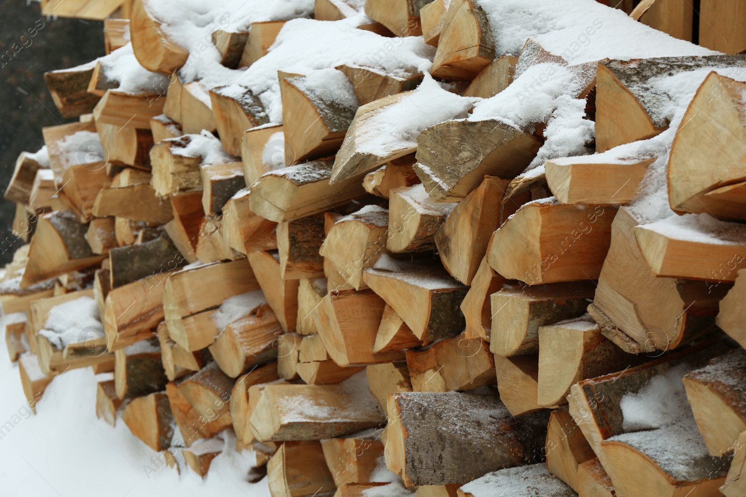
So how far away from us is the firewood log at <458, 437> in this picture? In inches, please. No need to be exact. Depth: 59 in.
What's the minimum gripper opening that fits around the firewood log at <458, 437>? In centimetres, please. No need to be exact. 14 cm or so.
